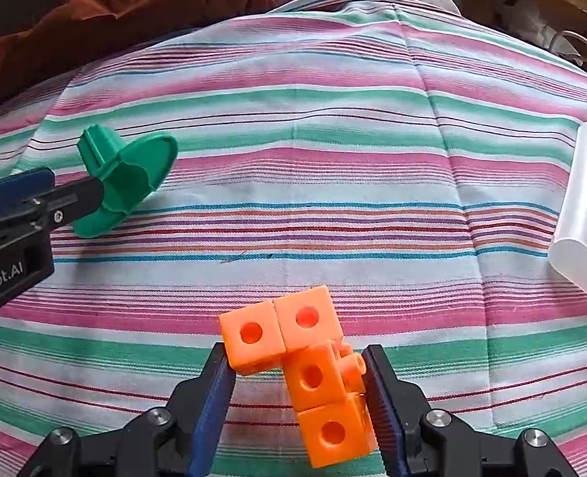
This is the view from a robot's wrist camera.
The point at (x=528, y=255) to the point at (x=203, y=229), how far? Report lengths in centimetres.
18.2
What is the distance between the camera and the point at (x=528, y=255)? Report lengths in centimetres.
16.0
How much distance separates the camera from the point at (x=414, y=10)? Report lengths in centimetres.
29.2
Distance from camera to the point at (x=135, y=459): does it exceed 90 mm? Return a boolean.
False
